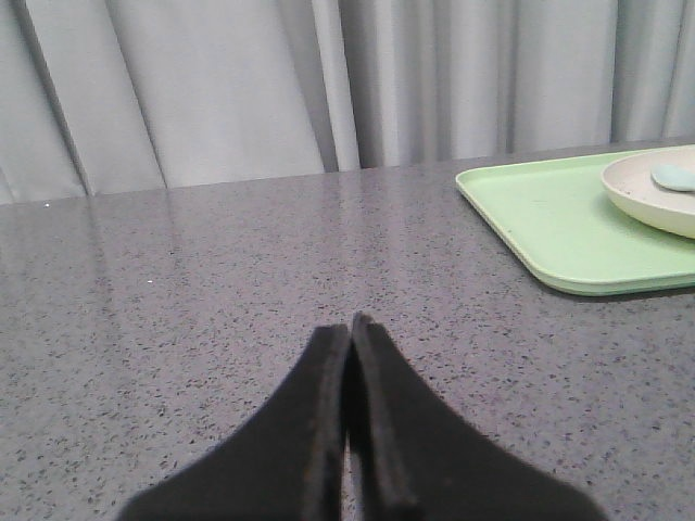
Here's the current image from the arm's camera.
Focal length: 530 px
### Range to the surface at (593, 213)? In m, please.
~0.433 m

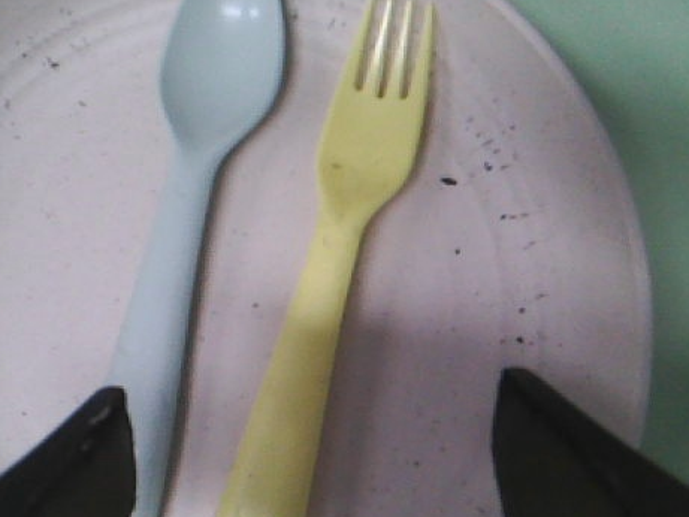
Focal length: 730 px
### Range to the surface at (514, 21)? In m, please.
~0.175 m

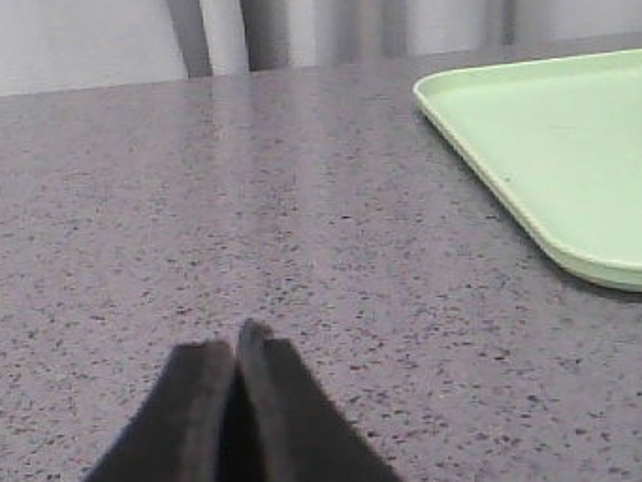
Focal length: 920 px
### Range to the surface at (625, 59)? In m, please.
~0.574 m

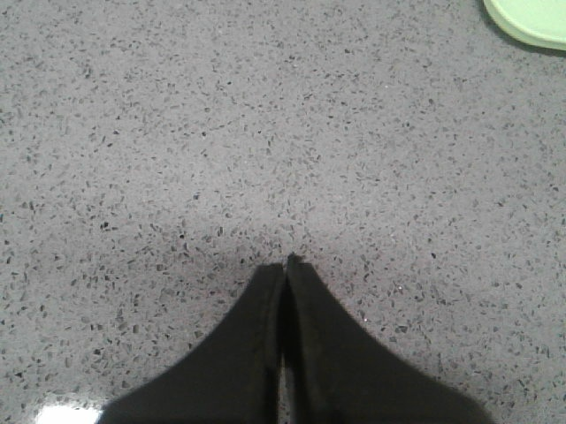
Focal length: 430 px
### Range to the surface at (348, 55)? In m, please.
~0.239 m

